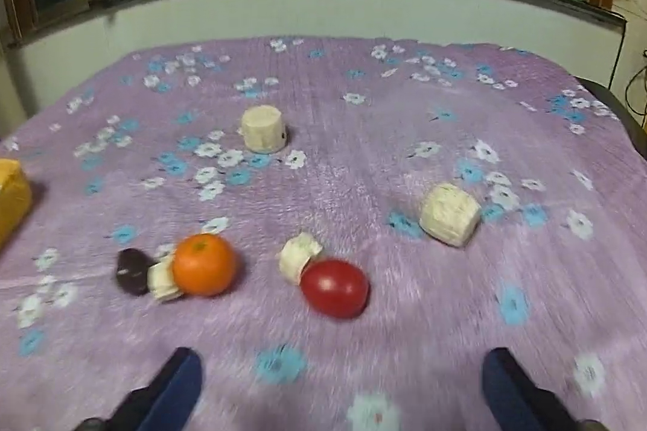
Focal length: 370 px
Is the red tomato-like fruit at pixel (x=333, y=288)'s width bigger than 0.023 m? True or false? True
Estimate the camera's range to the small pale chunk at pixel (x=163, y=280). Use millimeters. Roughly 177 mm from the viewpoint.
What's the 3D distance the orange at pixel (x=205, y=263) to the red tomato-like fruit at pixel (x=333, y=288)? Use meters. Around 0.066 m.
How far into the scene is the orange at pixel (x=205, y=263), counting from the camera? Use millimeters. I'd estimate 177 mm.
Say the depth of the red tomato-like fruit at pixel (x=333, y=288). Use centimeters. The camera is 16.8 cm from the red tomato-like fruit at pixel (x=333, y=288).
